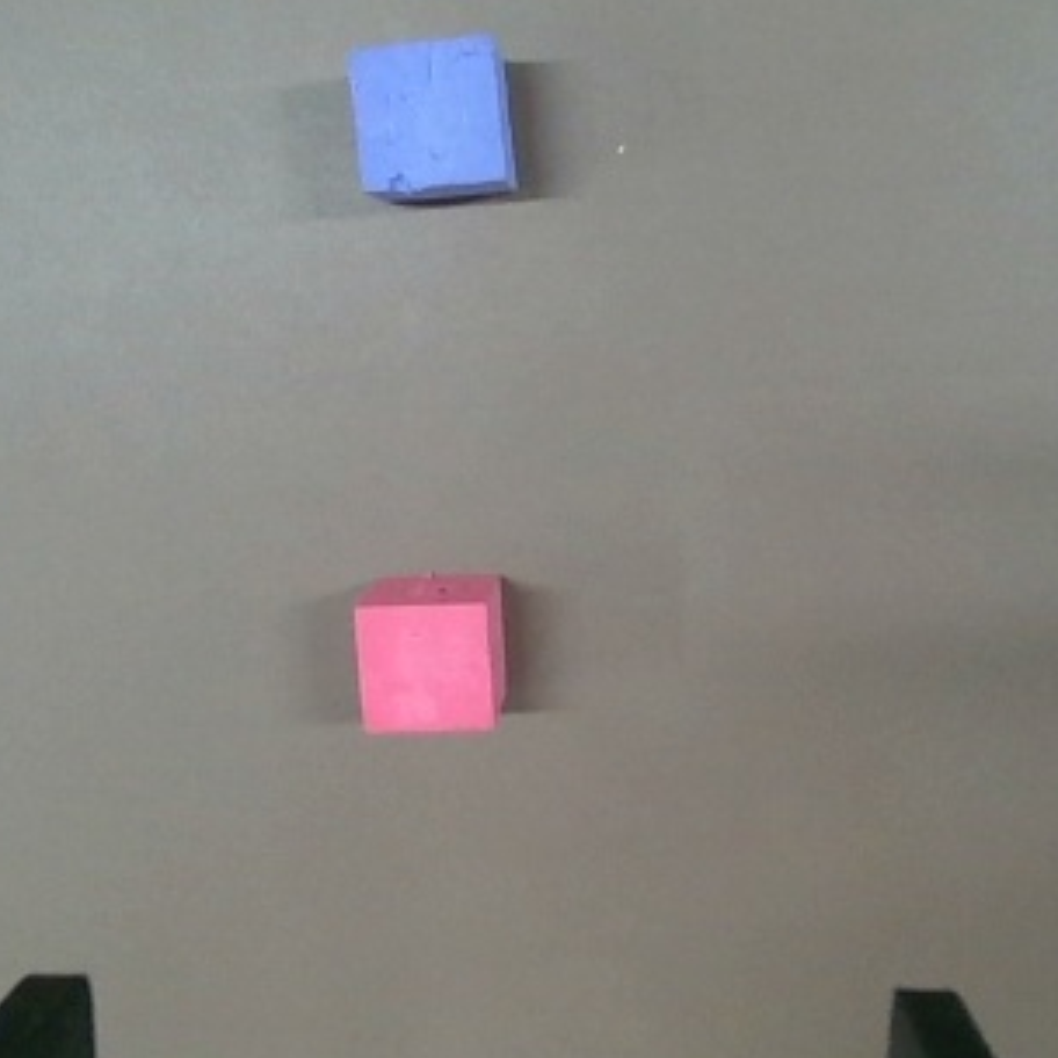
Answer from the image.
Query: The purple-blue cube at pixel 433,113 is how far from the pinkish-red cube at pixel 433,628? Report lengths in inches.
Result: 8.7 inches.
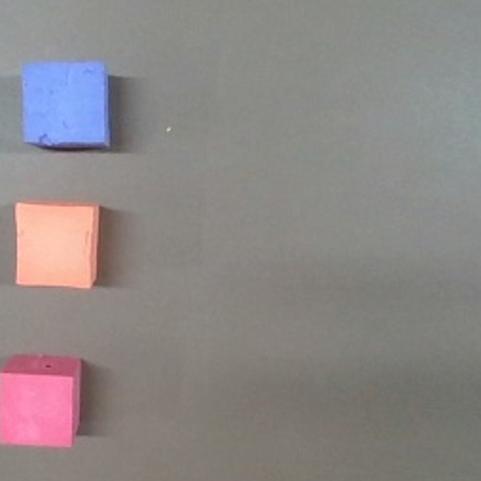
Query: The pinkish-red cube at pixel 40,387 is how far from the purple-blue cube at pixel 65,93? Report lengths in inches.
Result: 8.9 inches.
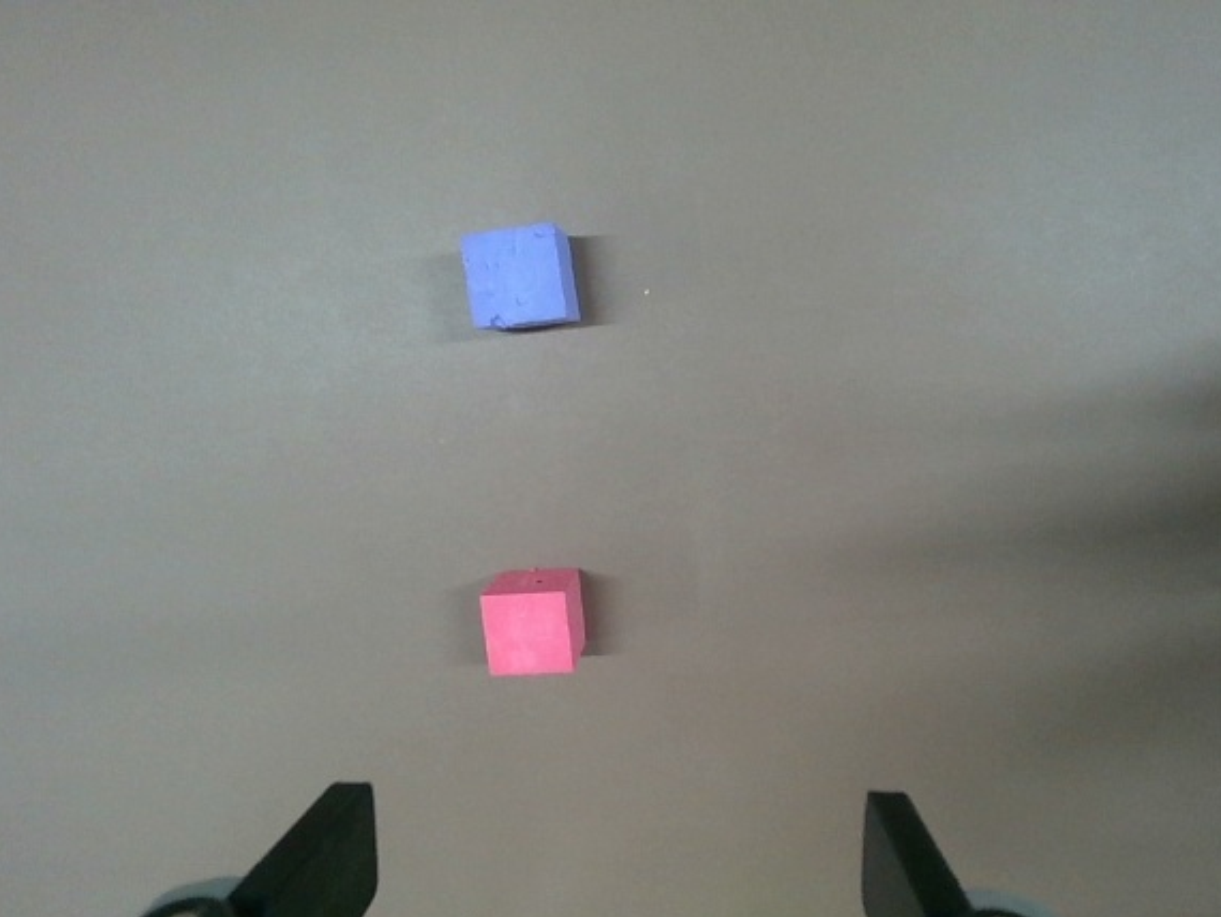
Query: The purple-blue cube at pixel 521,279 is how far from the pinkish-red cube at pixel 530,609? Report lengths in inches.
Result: 8.6 inches.
